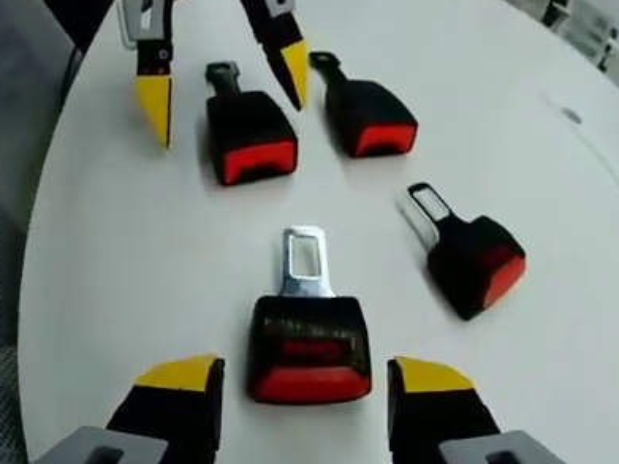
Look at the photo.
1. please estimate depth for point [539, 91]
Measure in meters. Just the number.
0.378
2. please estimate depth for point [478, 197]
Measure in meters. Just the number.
0.228
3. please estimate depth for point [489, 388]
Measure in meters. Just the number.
0.149
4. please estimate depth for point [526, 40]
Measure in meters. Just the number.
0.551
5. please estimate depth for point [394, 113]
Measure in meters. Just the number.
0.221
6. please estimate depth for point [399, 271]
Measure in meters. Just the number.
0.185
